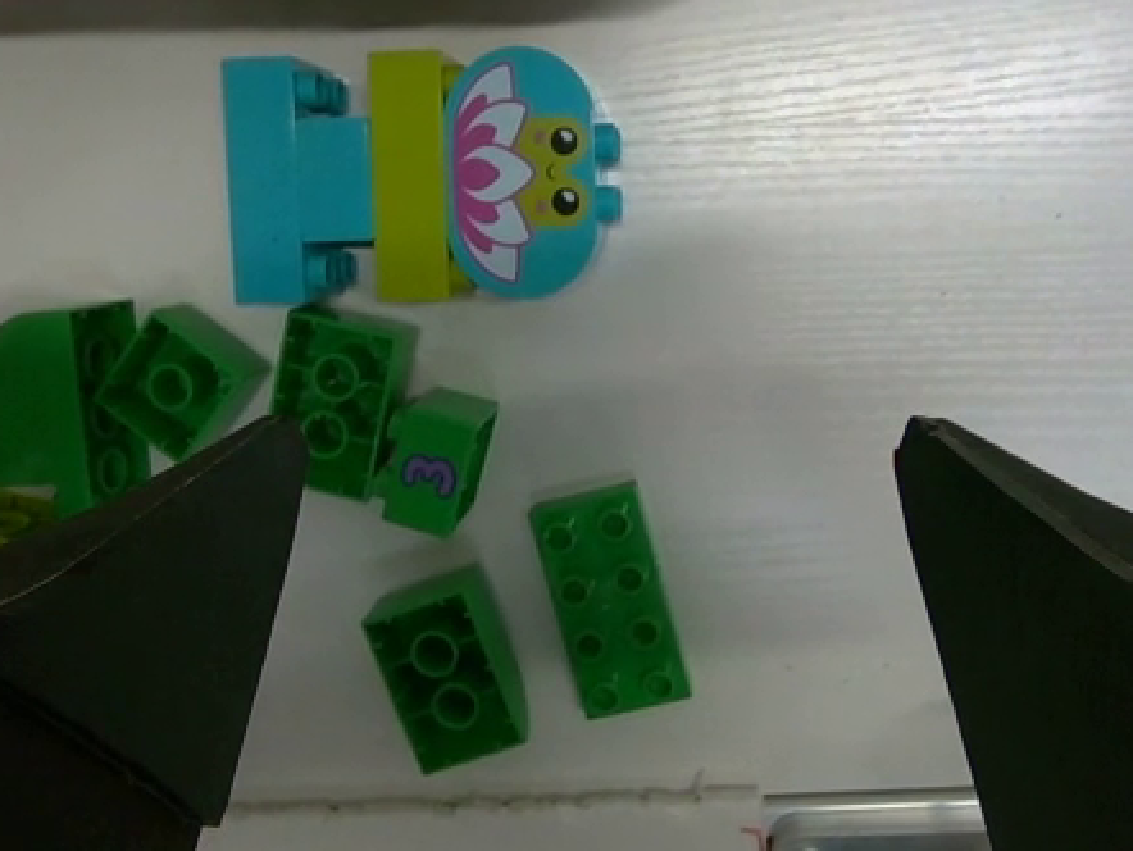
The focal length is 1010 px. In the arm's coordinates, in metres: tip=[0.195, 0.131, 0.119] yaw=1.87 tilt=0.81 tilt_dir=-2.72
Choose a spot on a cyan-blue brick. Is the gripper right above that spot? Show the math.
Cyan-blue brick: at (285, 180)
Going straight down, the gripper lands at: (660, 343)
Gap right in the image ≈ -0.093 m
Gap up in the image ≈ 0.045 m
Image right, in the arm's axes = (cos(yaw), sin(yaw)) = (cos(1.87), sin(1.87)) = (-0.295, 0.956)
Image up, in the arm's axes = (-sin(yaw), cos(yaw)) = (-0.956, -0.295)
Move = gap right × image right + gap up × image up = -0.093 × (-0.295, 0.956) + 0.045 × (-0.956, -0.295) = (-0.016, -0.102) m
Target = tip + move = (0.195, 0.131) + (-0.016, -0.102) = (0.179, 0.029) m
Distance to move = √((-0.016)² + (-0.102)²) = 0.103 m
Lined up (within 0.02 m)? 0.103 ≥ 0.02, so no
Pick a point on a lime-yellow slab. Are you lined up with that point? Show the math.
Lime-yellow slab: at (411, 173)
Going straight down, the gripper lands at: (660, 343)
Gap right in the image ≈ -0.060 m
Gap up in the image ≈ 0.047 m
Image right, in the arm's axes = (cos(yaw), sin(yaw)) = (cos(1.87), sin(1.87)) = (-0.295, 0.956)
Image up, in the arm's axes = (-sin(yaw), cos(yaw)) = (-0.956, -0.295)
Move = gap right × image right + gap up × image up = -0.060 × (-0.295, 0.956) + 0.047 × (-0.956, -0.295) = (-0.027, -0.071) m
Target = tip + move = (0.195, 0.131) + (-0.027, -0.071) = (0.168, 0.060) m
Distance to move = √((-0.027)² + (-0.071)²) = 0.076 m
Lined up (within 0.02 m)? 0.076 ≥ 0.02, so no
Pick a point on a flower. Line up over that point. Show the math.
Flower: at (519, 170)
Going straight down, the gripper lands at: (660, 343)
Gap right in the image ≈ -0.033 m
Gap up in the image ≈ 0.047 m
Image right, in the arm's axes = (cos(yaw), sin(yaw)) = (cos(1.87), sin(1.87)) = (-0.295, 0.956)
Image up, in the arm's axes = (-sin(yaw), cos(yaw)) = (-0.956, -0.295)
Move = gap right × image right + gap up × image up = -0.033 × (-0.295, 0.956) + 0.047 × (-0.956, -0.295) = (-0.035, -0.045) m
Target = tip + move = (0.195, 0.131) + (-0.035, -0.045) = (0.160, 0.086) m
Distance to move = √((-0.035)² + (-0.045)²) = 0.057 m
Lined up to begin with (within 0.02 m)? 0.057 ≥ 0.02, so no
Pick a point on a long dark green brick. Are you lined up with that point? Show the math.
Long dark green brick: at (611, 598)
Going straight down, the gripper lands at: (660, 343)
Gap right in the image ≈ -0.013 m
Gap up in the image ≈ -0.070 m
Image right, in the arm's axes = (cos(yaw), sin(yaw)) = (cos(1.87), sin(1.87)) = (-0.295, 0.956)
Image up, in the arm's axes = (-sin(yaw), cos(yaw)) = (-0.956, -0.295)
Move = gap right × image right + gap up × image up = -0.013 × (-0.295, 0.956) + (-0.070) × (-0.956, -0.295) = (0.071, 0.008) m
Target = tip + move = (0.195, 0.131) + (0.071, 0.008) = (0.266, 0.139) m
Distance to move = √(0.071² + 0.008²) = 0.071 m
Lined up (within 0.02 m)? 0.071 ≥ 0.02, so no
